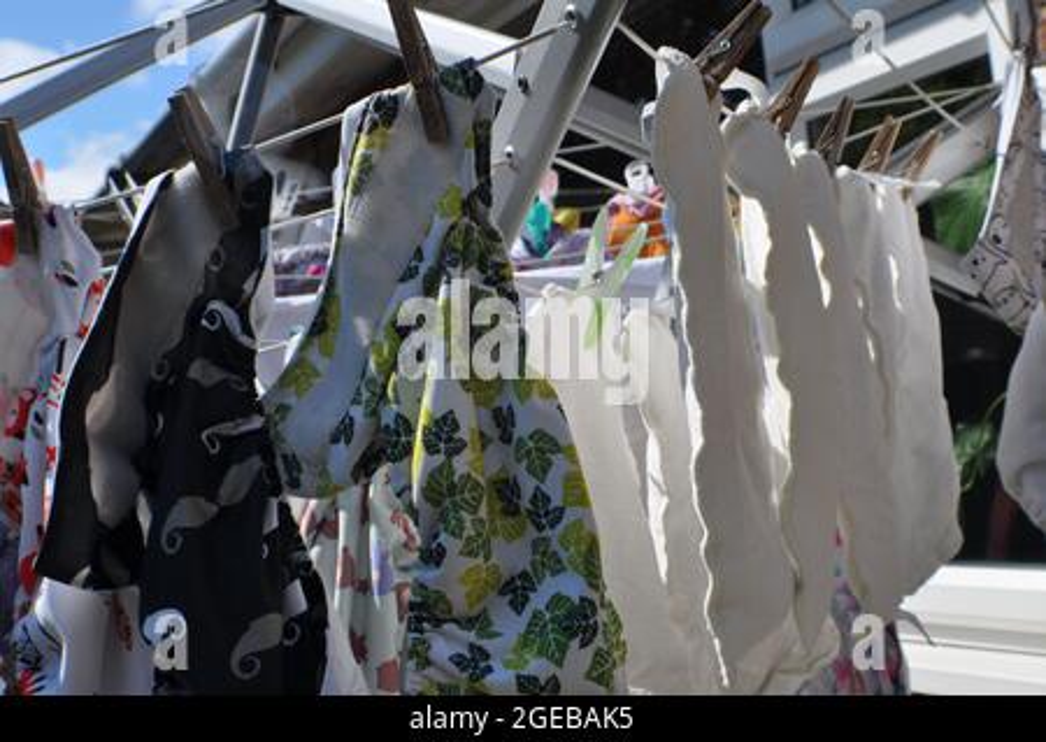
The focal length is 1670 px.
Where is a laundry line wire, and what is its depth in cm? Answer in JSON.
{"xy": [331, 122], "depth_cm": 81.3}
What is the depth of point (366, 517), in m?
1.094
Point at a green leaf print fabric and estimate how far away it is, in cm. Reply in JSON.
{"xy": [433, 443], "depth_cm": 74.2}
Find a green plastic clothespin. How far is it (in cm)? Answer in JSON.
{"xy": [610, 277], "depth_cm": 98.5}
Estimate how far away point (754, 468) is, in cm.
78.4
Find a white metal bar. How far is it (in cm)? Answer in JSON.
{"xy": [256, 77], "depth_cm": 128.7}
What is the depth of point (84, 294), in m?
0.854
